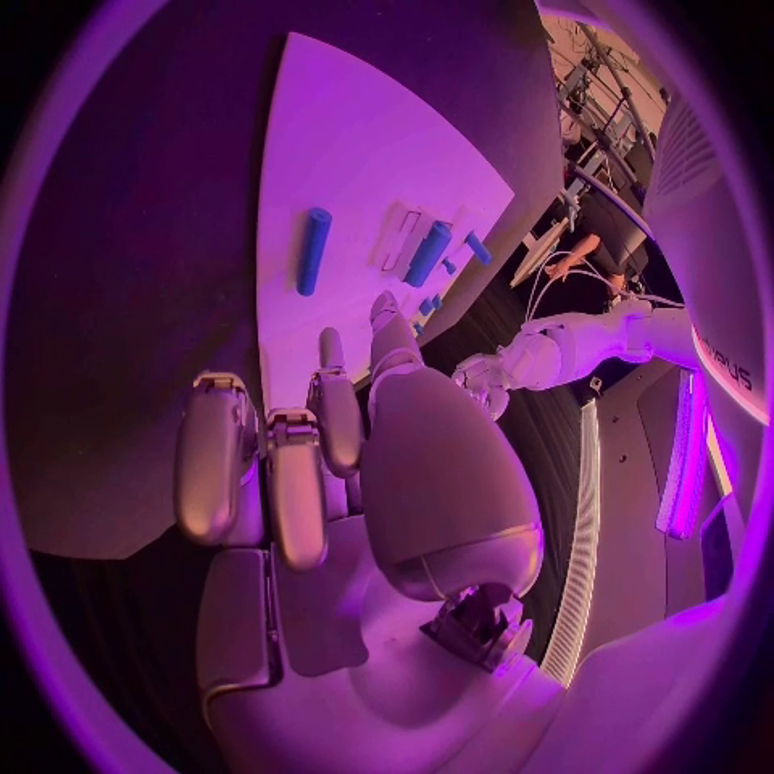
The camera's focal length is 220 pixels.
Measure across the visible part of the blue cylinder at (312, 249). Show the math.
Physical span ~ 4.8 cm
Edges: (304, 294), (321, 208)
Apparent span = sqrt((321 - 304)**2 + (294 - 208)**2) = 88 px
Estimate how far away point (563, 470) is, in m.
1.530
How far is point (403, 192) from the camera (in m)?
0.147
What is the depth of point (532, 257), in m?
1.315
